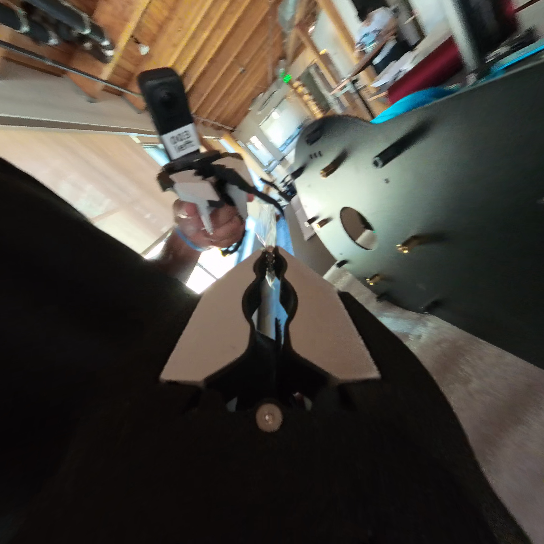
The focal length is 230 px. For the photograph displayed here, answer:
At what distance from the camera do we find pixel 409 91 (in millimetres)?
488

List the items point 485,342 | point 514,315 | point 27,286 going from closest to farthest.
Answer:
point 514,315, point 485,342, point 27,286

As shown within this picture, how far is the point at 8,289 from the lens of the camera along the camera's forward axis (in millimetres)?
183

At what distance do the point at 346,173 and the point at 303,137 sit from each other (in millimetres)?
43

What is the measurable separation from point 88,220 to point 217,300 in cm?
31.1

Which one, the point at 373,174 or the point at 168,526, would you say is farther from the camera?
the point at 373,174

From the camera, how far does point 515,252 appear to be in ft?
0.287

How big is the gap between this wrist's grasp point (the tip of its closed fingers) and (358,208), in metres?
0.067

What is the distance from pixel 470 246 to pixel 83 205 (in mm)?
2485

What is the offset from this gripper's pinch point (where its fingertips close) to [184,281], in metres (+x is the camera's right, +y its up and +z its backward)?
(-0.148, -0.031, -0.235)

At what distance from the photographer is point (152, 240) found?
2.265 meters

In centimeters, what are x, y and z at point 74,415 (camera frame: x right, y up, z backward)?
(-14.3, -10.4, -16.5)

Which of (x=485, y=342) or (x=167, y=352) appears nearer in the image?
(x=167, y=352)

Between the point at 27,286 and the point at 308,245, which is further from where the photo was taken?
the point at 308,245

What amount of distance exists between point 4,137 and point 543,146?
2.797 metres

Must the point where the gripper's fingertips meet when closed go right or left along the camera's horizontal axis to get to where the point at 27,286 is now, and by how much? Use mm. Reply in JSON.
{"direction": "left", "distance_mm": 207}

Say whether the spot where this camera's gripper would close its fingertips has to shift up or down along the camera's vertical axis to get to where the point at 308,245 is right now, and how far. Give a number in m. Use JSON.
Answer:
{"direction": "up", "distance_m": 0.035}

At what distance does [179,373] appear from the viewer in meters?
0.065

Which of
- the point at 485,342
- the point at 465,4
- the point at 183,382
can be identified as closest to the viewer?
the point at 183,382

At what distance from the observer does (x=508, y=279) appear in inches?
3.81

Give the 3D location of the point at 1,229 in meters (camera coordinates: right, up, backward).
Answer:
(-0.241, 0.037, -0.203)

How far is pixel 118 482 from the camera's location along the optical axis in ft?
0.139

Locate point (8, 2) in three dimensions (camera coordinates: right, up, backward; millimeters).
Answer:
(-1897, 1940, -1642)

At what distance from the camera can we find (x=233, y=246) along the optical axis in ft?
10.615

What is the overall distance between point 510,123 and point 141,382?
0.129m

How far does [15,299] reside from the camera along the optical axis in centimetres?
18.3
